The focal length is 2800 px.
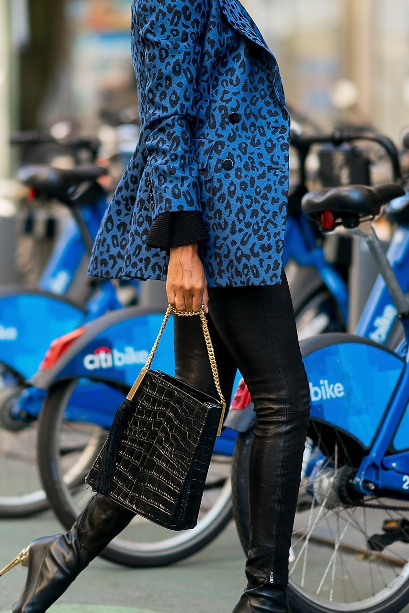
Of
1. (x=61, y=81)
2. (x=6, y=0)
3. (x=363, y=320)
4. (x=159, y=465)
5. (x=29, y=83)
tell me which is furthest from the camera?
(x=29, y=83)

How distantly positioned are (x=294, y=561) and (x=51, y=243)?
24.4ft

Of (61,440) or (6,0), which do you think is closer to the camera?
(61,440)

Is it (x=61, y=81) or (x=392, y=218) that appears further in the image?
(x=61, y=81)

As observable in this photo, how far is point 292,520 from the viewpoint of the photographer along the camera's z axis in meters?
6.96

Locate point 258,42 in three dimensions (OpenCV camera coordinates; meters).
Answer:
(0.13, -0.63, 6.66)

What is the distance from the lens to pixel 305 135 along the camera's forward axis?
35.0 feet

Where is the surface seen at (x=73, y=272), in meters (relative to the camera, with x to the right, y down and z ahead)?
(-0.54, -0.14, 11.52)

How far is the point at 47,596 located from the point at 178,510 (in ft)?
2.07

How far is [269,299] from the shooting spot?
6.78 m

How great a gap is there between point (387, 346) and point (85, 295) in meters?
3.99

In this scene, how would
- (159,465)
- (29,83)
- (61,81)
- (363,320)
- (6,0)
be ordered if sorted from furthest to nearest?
(29,83) → (61,81) → (6,0) → (363,320) → (159,465)

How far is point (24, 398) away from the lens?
10.0 m

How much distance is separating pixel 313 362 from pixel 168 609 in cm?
102

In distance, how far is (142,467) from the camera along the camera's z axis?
270 inches

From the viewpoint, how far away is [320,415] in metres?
7.54

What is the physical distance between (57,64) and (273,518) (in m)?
53.3

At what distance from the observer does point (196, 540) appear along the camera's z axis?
927 centimetres

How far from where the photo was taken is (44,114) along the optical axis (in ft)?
156

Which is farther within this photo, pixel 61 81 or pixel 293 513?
pixel 61 81

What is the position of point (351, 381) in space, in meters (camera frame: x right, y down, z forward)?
(0.40, 0.21, 7.72)

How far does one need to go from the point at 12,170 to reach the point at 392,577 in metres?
10.9

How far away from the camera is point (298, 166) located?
1117 cm
